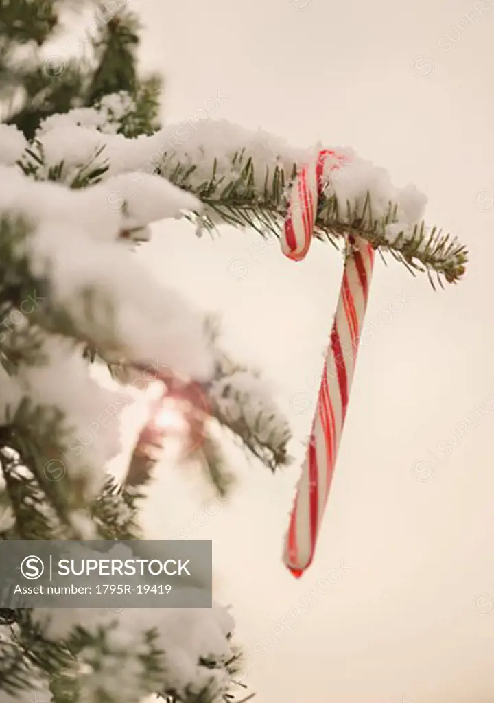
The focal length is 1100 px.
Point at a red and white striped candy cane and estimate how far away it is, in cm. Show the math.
Pixel: (335, 364)
Edges: (299, 576), (335, 154)
Span in pixels = sqrt((335 - 299)^2 + (576 - 154)^2) = 424 px
Real span: about 13.9 cm
Depth = focal length * real span / span in pixels = 1100 * 13.9 / 424 = 36.1 cm
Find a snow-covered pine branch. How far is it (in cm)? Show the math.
Pixel: (252, 183)
Edges: (41, 123), (463, 246)
Span in pixels = sqrt((463 - 41)^2 + (246 - 123)^2) = 440 px
Real span: about 14.6 cm
Depth = focal length * real span / span in pixels = 1100 * 14.6 / 440 = 36.5 cm
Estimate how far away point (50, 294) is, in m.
0.314
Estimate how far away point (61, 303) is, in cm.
31.0
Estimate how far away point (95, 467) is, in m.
0.323
